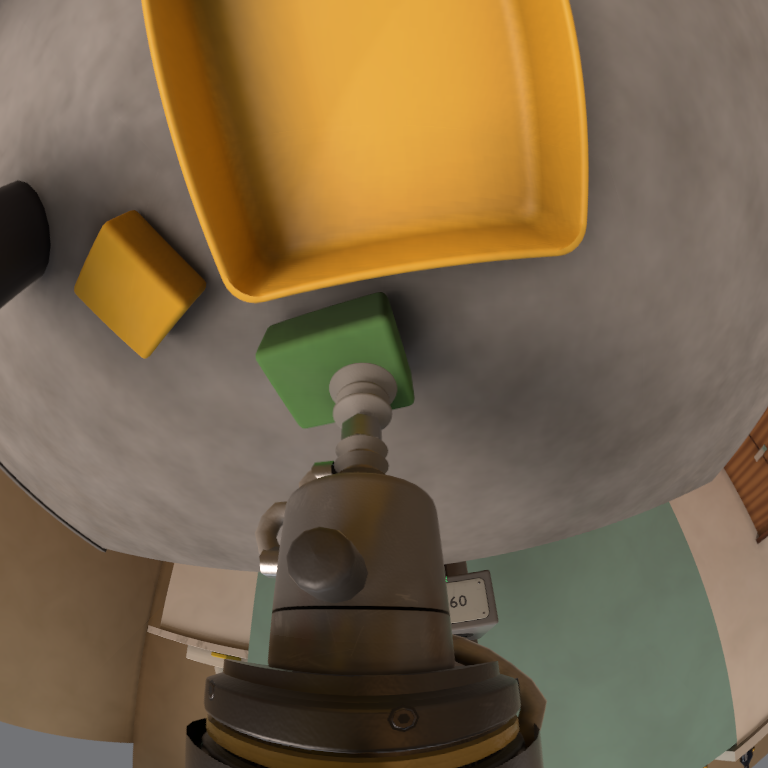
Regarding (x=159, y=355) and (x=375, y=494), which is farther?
(x=159, y=355)

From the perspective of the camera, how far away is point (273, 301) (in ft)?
0.424

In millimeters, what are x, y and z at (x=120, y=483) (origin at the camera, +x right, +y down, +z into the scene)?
(-248, 94, 231)

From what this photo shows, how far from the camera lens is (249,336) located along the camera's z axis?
140mm

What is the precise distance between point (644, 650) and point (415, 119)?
156.4 cm

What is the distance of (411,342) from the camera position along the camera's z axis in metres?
0.145

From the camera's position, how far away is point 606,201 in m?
0.100

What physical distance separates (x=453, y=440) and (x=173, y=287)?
6.48 inches

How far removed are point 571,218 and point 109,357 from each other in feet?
0.735

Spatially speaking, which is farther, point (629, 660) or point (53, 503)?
point (629, 660)

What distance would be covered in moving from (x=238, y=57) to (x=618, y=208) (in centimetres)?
15.5

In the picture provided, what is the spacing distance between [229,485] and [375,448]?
0.180 meters

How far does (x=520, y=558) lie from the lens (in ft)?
3.673

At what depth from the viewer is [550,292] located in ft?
0.423

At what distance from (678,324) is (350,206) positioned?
0.190 meters

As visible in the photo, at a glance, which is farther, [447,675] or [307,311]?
[307,311]

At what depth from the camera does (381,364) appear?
0.113 metres

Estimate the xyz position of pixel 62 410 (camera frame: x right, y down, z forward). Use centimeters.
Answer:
(-24.9, 2.0, 16.8)

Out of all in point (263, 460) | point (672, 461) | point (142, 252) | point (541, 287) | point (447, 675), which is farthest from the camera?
point (672, 461)

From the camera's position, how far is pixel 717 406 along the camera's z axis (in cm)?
19.1

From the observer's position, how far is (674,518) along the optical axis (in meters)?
1.005

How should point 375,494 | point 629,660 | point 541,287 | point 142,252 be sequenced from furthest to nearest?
point 629,660, point 541,287, point 142,252, point 375,494

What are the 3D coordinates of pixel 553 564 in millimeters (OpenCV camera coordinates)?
(677, 721, 1061)
